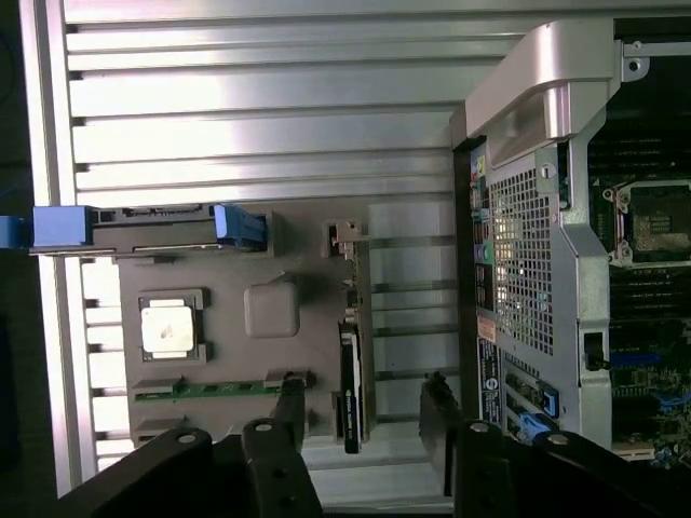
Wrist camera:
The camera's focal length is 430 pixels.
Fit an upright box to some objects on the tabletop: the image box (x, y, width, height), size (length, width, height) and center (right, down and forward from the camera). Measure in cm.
1. silver computer case: [451, 18, 173, 430], [23.2, 4.7, 16.8], [11.6, -0.4, 29.8] cm

